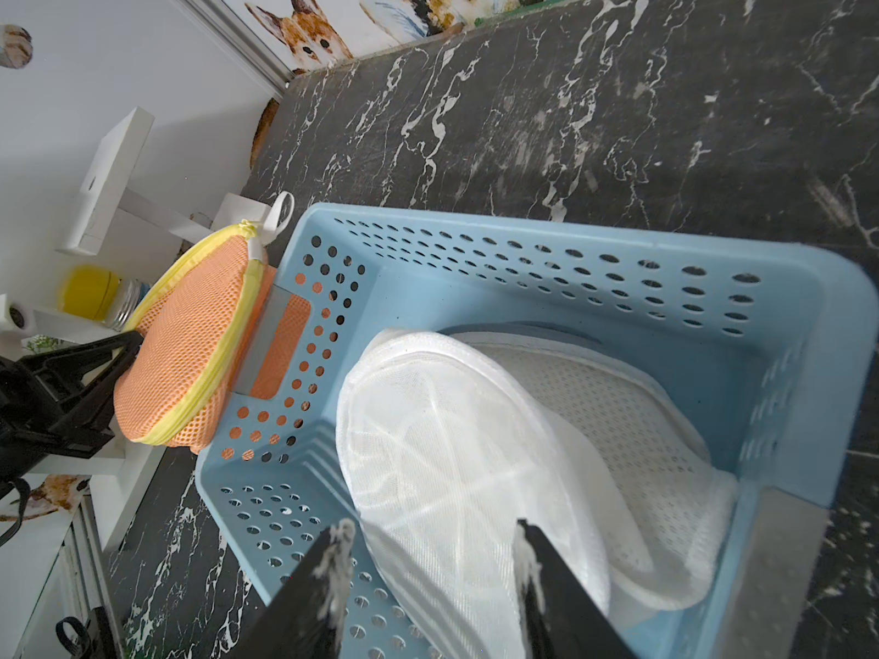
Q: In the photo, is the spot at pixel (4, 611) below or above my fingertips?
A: The spot at pixel (4, 611) appears below the fingertips in the photo.
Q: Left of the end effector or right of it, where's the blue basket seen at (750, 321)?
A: Easy: right.
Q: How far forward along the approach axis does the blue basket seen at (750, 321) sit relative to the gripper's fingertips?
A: Close to 7.6 cm.
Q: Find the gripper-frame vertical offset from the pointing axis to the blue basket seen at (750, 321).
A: The gripper should go 2.5 cm up.
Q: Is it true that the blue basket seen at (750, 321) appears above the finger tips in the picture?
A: Yes.
